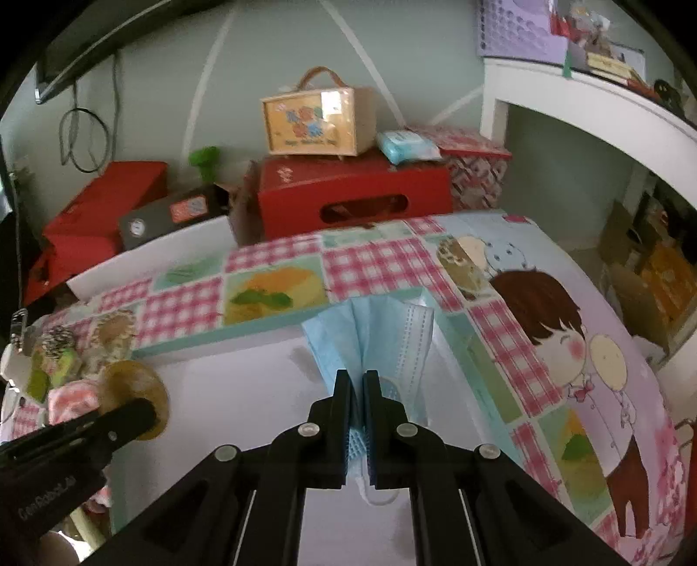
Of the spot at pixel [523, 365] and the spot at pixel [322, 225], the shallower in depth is the spot at pixel [523, 365].
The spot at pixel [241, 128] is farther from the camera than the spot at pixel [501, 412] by 0.30 m.
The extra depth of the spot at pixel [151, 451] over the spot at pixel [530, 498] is 0.11 m.
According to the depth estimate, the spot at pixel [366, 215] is 0.42 m from the camera.
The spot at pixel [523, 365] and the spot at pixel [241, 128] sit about 0.68 m from each other.
